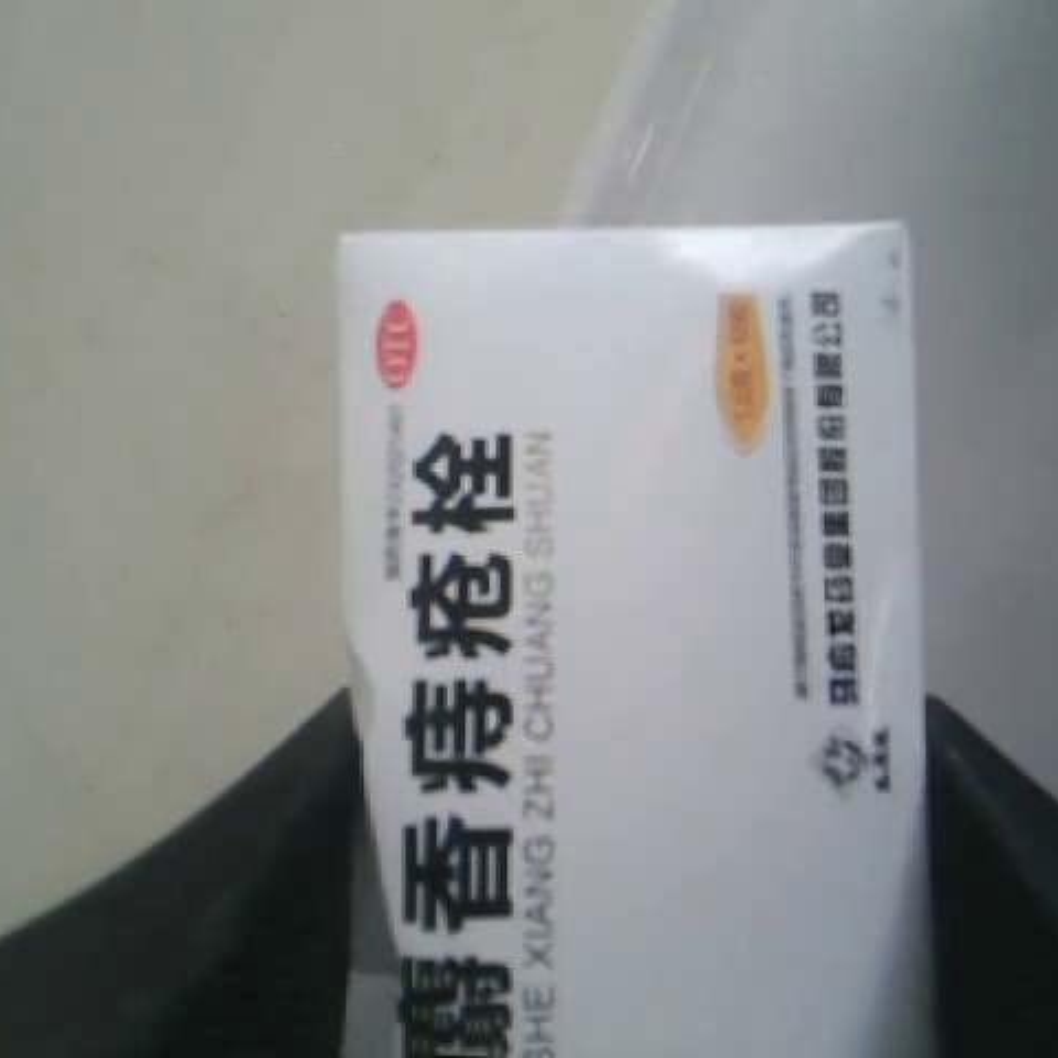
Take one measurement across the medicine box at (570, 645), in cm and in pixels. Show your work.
Actual span ≈ 5.0 cm
Edges: (351, 650), (922, 639)
Span in pixels = √((922 - 351)² + (650 - 639)²) = 571 px
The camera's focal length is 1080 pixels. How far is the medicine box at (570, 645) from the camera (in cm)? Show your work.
Depth = focal length · actual span / span in pixels = 1080 · 5.0 / 571 = 9.5 cm
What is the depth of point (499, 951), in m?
0.069
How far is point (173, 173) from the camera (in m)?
0.238
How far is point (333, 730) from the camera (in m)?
0.096
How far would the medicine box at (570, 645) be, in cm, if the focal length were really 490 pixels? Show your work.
Depth = focal length · actual span / span in pixels = 490 · 5.0 / 571 = 4.3 cm
